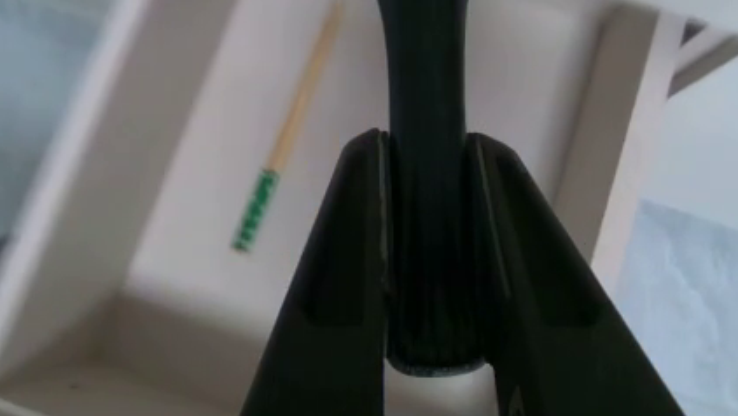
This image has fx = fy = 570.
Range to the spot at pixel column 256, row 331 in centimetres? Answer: 50.2 cm
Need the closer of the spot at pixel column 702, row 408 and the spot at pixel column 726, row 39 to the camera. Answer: The spot at pixel column 726, row 39
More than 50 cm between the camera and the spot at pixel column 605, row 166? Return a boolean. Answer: False
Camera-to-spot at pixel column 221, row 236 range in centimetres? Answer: 50.7 cm
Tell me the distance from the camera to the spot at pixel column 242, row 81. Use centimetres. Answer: 51.5 cm
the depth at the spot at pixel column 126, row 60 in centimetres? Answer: 38.2 cm
